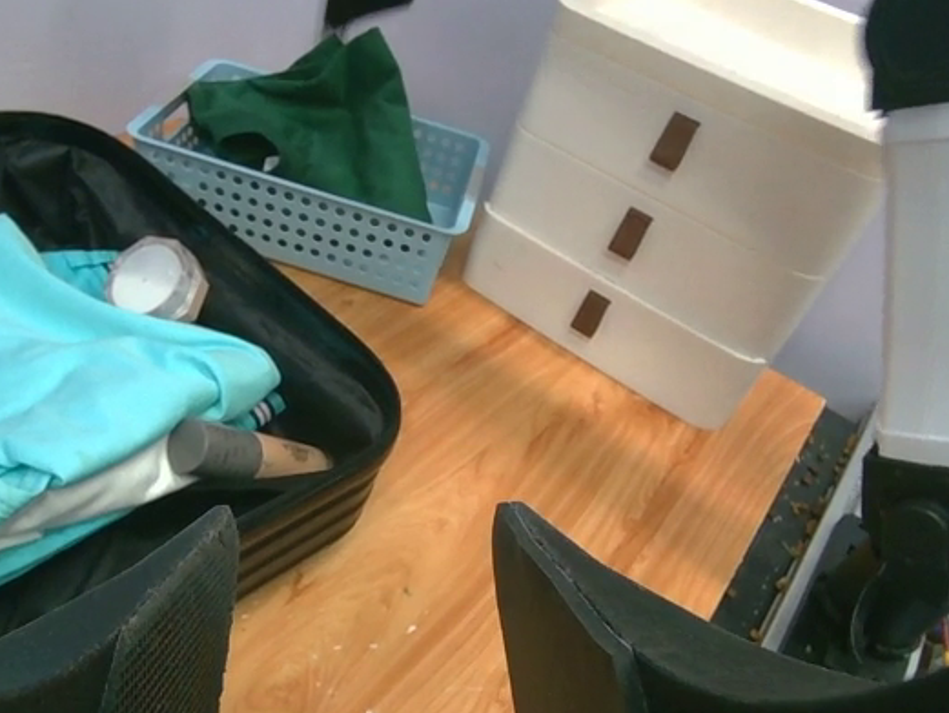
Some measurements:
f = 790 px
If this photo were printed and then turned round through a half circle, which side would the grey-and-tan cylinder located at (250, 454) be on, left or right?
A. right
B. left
A. right
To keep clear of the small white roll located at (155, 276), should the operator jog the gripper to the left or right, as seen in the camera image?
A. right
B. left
A. right
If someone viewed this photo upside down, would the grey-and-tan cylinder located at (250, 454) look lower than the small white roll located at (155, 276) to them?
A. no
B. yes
A. no
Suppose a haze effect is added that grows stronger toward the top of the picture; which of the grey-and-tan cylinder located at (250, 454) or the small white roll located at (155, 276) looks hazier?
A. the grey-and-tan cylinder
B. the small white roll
B. the small white roll
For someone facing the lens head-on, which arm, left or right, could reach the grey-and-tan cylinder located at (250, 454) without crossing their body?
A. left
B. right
B. right
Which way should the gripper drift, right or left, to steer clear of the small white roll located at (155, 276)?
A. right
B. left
A. right
